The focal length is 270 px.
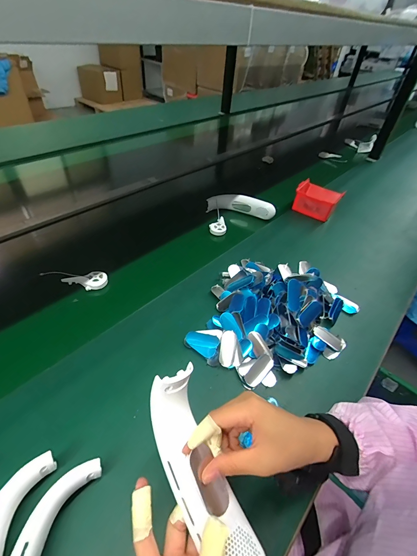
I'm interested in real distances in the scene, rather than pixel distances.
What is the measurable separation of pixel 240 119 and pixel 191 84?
540mm

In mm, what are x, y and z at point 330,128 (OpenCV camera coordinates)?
(1021, -1256, 2291)

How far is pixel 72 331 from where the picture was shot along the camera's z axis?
0.542 meters

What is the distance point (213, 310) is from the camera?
535 mm

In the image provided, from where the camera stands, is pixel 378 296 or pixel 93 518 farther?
pixel 378 296

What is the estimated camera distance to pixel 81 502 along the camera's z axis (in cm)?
31.8

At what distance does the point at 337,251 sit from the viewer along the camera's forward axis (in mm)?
771

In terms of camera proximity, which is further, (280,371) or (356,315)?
(356,315)

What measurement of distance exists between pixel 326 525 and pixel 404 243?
2.227 feet

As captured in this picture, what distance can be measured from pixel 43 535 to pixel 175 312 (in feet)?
1.110

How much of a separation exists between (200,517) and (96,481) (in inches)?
6.38

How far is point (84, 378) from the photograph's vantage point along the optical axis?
40.2 centimetres

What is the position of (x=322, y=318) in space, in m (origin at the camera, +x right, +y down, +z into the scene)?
(0.223, 0.078, 0.534)

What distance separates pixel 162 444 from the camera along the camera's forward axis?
265mm

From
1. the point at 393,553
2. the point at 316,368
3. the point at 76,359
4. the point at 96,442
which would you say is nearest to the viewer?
the point at 393,553

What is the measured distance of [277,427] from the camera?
0.850 ft

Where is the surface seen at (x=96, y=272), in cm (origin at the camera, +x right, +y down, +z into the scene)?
(-23.8, -1.1, 58.1)

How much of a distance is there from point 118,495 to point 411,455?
0.341 meters

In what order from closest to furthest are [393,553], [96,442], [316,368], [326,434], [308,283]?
[393,553]
[326,434]
[96,442]
[316,368]
[308,283]

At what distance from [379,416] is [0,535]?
421mm

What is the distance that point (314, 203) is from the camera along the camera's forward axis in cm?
77.4

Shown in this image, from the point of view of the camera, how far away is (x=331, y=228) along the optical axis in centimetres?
82.9

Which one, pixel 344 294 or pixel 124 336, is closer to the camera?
pixel 124 336
